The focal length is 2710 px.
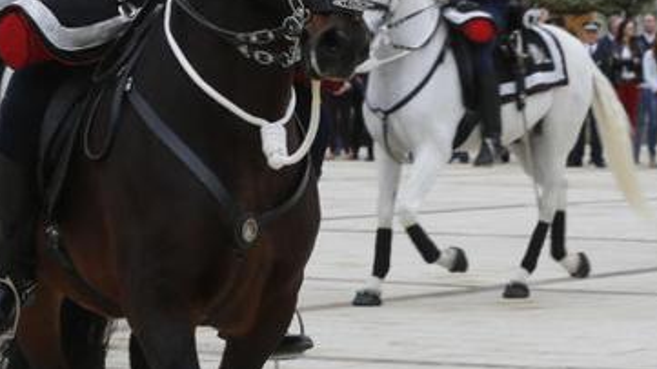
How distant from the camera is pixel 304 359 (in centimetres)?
1356

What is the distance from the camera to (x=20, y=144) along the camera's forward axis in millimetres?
8136

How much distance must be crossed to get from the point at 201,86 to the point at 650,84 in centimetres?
3082

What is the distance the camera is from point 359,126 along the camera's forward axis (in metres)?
39.4

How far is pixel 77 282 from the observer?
319 inches

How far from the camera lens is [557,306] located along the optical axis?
54.4ft

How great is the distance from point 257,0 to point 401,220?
32.3 feet

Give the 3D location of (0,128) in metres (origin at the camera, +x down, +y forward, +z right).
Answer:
(-0.17, 8.20, -0.99)

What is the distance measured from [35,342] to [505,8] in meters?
9.76

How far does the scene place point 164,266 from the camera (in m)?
7.38

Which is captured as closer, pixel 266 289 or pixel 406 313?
pixel 266 289

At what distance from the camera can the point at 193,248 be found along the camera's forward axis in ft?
24.1

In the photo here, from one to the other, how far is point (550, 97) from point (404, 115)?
1309mm

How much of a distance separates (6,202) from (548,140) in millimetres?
10347

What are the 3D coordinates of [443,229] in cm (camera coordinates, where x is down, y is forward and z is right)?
(38, 2288, 97)

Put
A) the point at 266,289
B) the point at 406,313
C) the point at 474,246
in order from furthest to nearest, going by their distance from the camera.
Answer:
the point at 474,246 > the point at 406,313 > the point at 266,289

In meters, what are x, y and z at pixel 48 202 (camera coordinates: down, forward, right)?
(0.05, 8.08, -0.83)

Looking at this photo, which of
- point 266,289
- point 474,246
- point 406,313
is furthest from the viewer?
point 474,246

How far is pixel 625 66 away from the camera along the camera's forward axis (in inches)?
1495

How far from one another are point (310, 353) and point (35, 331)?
5306 mm

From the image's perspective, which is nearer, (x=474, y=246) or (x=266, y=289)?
(x=266, y=289)

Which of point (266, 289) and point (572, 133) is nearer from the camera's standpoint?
point (266, 289)

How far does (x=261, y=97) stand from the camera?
24.2ft
